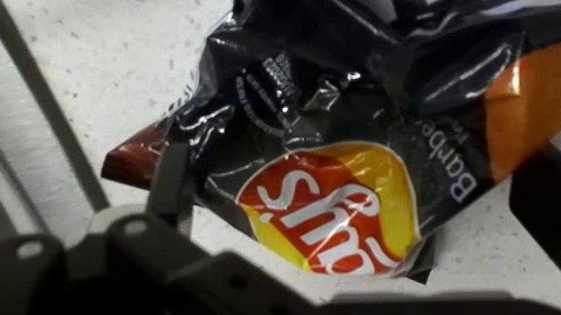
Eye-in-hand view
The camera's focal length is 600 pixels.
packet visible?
yes
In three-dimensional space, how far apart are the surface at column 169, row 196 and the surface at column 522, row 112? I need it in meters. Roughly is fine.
0.08
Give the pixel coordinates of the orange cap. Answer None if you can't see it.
None
